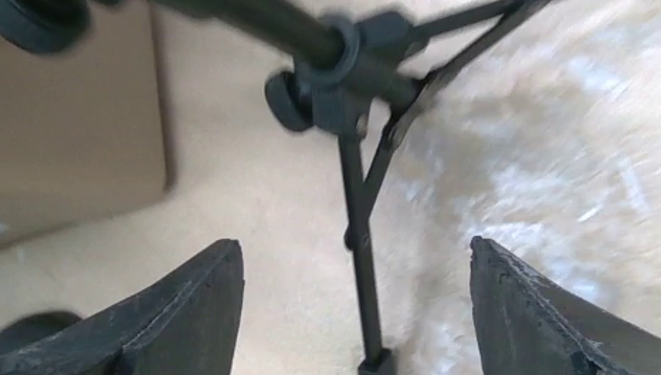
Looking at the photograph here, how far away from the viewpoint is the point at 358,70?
0.571ft

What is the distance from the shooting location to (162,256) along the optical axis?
0.979 feet

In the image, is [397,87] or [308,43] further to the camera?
[397,87]

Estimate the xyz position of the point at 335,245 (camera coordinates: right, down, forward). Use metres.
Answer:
(0.002, 0.023, 0.250)

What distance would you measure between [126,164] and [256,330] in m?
0.09

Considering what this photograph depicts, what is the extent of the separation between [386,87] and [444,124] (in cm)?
4.9

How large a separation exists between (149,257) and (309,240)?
0.09 meters

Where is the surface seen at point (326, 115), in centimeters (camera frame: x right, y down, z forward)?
(-0.1, -2.1, 18.1)

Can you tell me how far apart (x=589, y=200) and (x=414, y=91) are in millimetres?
69

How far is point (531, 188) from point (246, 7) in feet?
0.40

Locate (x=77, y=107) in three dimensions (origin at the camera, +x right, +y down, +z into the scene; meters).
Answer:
(-0.100, -0.032, 0.247)

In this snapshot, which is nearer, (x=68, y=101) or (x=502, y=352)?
(x=502, y=352)

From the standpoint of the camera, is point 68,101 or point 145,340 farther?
point 68,101

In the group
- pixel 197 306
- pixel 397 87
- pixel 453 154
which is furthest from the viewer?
pixel 453 154

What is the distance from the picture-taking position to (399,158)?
239 mm

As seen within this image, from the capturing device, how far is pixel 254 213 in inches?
10.73

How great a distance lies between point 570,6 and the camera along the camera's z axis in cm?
21.2

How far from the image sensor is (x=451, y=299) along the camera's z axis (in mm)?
223

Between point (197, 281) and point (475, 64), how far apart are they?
153mm

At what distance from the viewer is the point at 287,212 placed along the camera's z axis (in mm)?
264

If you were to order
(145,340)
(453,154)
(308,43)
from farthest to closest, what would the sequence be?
(453,154)
(308,43)
(145,340)

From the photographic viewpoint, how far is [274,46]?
159 mm

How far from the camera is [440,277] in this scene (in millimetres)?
226
